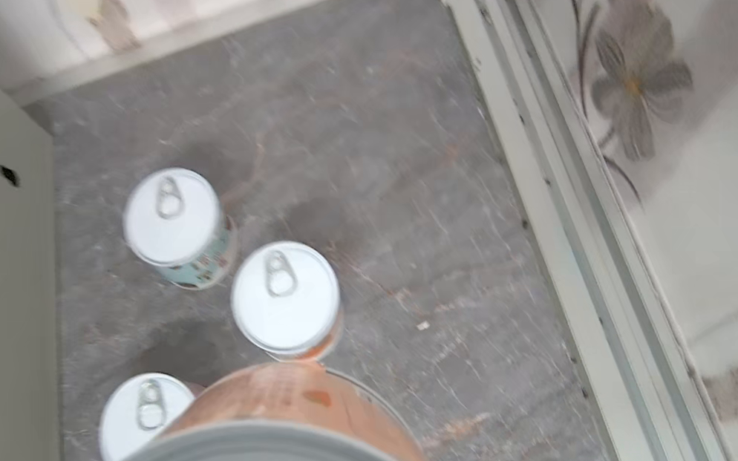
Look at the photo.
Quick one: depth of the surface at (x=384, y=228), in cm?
42.9cm
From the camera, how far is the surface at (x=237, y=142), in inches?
18.1in
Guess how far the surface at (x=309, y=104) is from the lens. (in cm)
47.2cm
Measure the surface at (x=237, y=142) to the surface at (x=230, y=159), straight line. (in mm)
16mm
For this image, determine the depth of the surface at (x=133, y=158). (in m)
0.456m
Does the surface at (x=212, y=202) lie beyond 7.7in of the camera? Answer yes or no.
Yes
